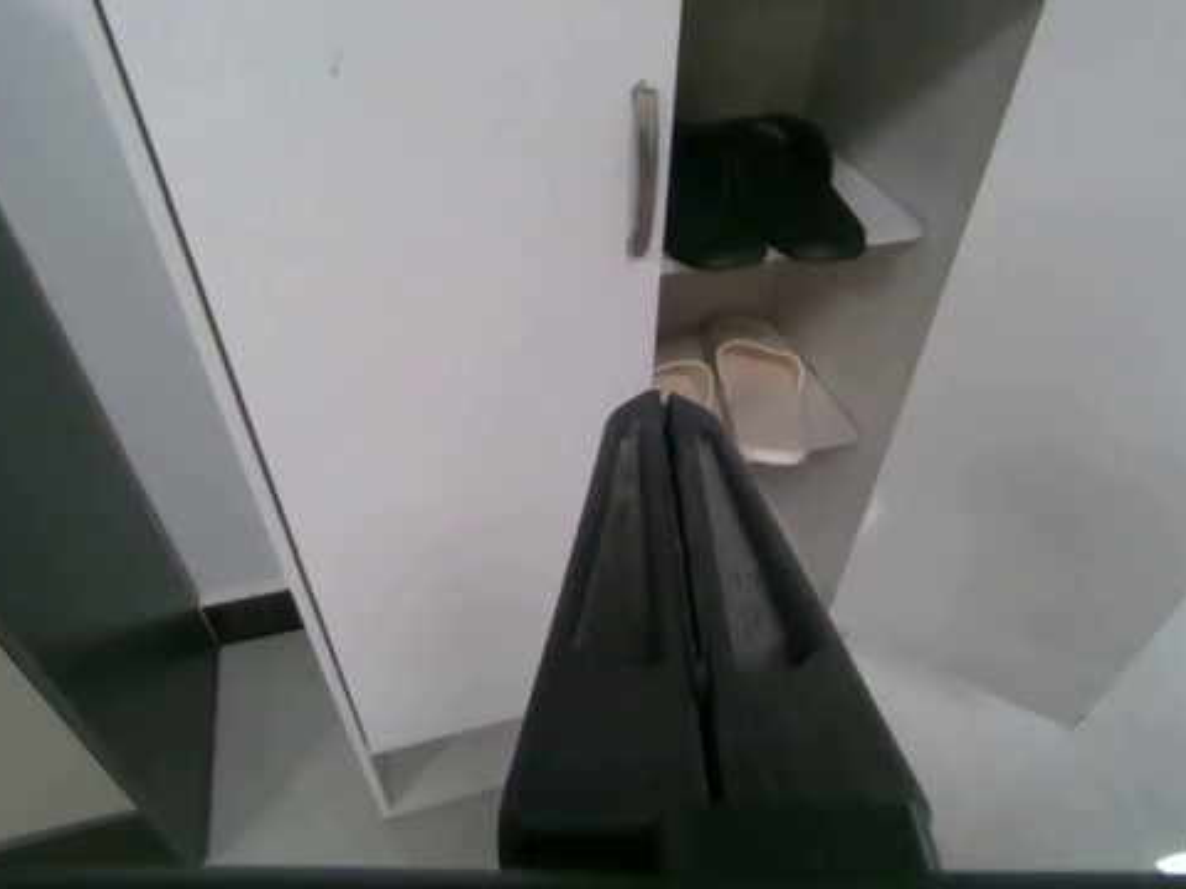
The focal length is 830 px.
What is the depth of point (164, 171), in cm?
35.1
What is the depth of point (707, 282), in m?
0.826
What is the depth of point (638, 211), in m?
0.426
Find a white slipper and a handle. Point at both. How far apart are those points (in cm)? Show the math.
White slipper: pixel (757, 361), depth ≈ 78.2 cm
Handle: pixel (646, 100), depth ≈ 38.5 cm
Offset in the image plane ≈ 15.1 cm
Depth offset = 78.2 − 38.5 = 39.7 cm
Total distance = √(offset in the image plane² + depth offset²) = √(15.1² + 39.7²) = 42.5 cm
